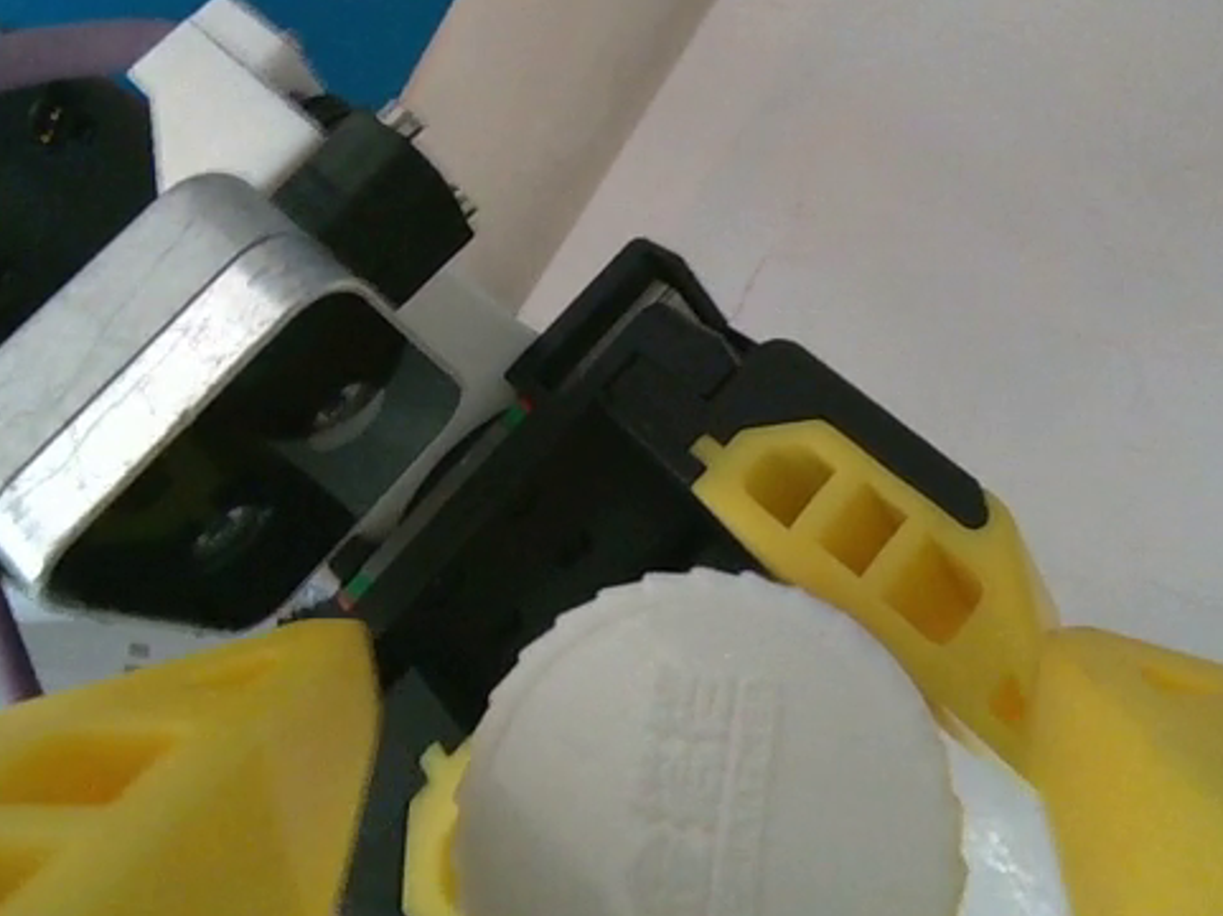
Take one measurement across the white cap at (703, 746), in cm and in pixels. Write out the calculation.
True size ≈ 3.8 cm
Opposite edges: (474, 746), (942, 746)
Size in pixels = 942 − 474 = 468 px
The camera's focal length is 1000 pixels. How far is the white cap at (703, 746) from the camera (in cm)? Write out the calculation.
Depth = focal length × true size / size in pixels = 1000 × 3.8 / 468 = 8.1 cm
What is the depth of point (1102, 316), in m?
0.374
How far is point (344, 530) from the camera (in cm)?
12.5
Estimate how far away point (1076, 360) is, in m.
0.377
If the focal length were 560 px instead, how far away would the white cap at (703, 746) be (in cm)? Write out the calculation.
Depth = focal length × true size / size in pixels = 560 × 3.8 / 468 = 4.5 cm
